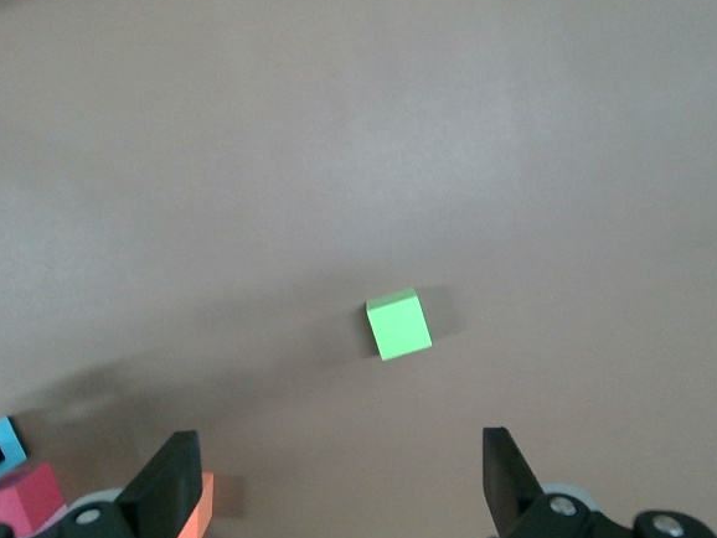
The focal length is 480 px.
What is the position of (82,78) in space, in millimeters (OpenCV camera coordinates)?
(-329, -228, 576)

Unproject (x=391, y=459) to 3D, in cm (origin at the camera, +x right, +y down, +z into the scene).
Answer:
(4.3, 24.7, 62.4)

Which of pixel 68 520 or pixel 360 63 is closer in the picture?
pixel 68 520

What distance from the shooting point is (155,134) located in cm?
58.2

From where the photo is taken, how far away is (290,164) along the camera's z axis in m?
0.584

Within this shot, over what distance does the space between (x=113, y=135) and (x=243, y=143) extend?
15.7 centimetres

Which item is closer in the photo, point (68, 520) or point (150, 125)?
point (68, 520)

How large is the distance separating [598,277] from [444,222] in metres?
0.208

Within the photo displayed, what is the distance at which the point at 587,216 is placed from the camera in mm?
586

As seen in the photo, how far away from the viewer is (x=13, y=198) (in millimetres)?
593

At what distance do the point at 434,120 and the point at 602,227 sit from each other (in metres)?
0.248

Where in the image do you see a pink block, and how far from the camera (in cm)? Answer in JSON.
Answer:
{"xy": [19, 498], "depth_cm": 56.9}

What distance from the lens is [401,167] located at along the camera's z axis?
583 millimetres

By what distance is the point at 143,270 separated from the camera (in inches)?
23.64

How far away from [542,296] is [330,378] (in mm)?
288

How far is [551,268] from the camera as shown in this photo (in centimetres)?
59.4

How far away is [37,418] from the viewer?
62.2 centimetres
